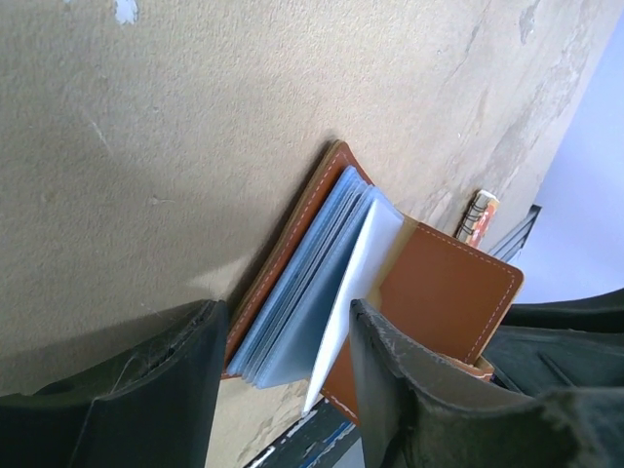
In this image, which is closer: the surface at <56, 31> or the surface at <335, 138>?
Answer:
The surface at <56, 31>
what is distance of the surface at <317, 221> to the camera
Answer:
16.1 centimeters
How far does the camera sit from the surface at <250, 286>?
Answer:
16.2 centimeters
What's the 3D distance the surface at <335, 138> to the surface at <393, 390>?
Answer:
10.8 centimeters
